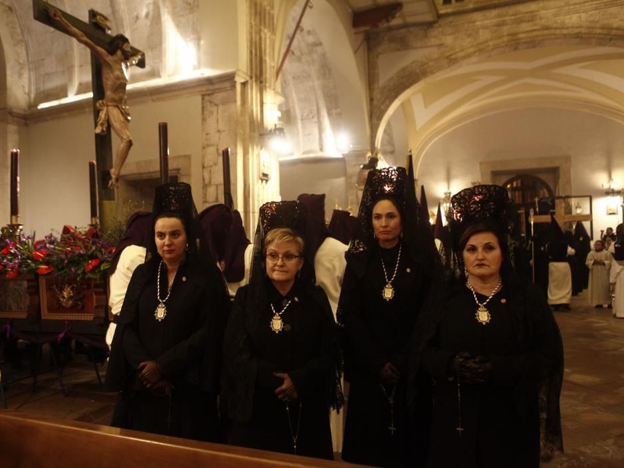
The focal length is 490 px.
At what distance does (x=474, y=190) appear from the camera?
2.13m

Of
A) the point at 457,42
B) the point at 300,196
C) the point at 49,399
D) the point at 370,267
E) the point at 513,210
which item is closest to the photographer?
the point at 513,210

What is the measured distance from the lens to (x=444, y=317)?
2085 mm

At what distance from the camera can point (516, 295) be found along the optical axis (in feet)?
6.57

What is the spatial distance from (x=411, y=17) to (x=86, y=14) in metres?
6.97

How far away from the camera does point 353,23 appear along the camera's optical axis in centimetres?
1121

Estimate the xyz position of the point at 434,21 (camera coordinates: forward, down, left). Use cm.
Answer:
(1143, -499, -287)

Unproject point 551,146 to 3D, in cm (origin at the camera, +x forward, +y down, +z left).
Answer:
(1656, -296, -813)

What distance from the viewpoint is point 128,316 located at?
2393 mm

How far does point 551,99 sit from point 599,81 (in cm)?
181

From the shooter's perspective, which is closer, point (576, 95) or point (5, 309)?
point (5, 309)

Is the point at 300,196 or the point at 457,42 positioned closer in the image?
the point at 300,196

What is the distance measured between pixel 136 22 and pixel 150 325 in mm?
7356

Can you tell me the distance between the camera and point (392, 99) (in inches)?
480

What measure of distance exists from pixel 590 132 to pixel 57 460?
59.9 feet

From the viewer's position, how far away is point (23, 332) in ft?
13.2

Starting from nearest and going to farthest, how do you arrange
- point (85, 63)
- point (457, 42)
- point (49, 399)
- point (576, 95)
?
1. point (49, 399)
2. point (85, 63)
3. point (457, 42)
4. point (576, 95)

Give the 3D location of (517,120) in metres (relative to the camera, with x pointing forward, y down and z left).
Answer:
(16.92, -3.96, -7.15)

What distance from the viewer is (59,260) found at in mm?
3680

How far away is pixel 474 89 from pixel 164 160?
13.3 meters

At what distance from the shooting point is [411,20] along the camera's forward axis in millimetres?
11497

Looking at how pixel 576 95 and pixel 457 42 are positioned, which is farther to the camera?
pixel 576 95

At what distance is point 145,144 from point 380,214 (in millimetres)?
6692
